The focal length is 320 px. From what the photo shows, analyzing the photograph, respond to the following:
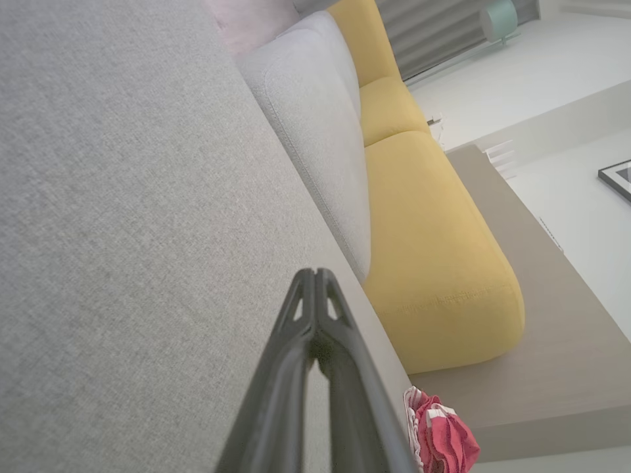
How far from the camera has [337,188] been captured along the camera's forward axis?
2.345 ft

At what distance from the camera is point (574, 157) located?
1768mm

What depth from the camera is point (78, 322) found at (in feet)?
0.440

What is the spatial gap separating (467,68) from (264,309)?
10.942 ft

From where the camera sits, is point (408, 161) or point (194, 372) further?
point (408, 161)

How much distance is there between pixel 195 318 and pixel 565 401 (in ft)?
3.072

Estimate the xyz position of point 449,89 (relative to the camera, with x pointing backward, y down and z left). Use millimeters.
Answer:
(-2664, -1204, -1101)

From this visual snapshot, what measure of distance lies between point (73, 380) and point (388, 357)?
520 millimetres

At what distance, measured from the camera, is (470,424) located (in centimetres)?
79.2

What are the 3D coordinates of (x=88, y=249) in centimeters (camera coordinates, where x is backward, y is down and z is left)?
(-14.7, 0.6, 10.6)

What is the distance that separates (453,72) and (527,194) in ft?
5.824

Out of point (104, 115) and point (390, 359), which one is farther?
point (390, 359)

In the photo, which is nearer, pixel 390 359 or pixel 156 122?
pixel 156 122

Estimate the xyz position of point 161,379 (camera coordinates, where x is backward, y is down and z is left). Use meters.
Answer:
(-0.159, 0.073, 0.079)

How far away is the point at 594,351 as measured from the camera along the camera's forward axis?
78.7cm

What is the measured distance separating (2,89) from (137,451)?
17.3cm

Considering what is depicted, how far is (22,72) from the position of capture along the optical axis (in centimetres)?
14.4

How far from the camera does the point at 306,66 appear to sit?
84.9 cm

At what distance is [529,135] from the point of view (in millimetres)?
1814

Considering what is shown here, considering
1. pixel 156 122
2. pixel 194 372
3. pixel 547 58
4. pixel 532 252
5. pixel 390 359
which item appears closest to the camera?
pixel 194 372

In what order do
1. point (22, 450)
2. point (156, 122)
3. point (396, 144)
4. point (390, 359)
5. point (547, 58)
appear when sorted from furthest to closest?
point (547, 58) → point (396, 144) → point (390, 359) → point (156, 122) → point (22, 450)

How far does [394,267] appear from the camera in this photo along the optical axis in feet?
2.920

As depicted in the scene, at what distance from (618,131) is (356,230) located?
1.959 meters
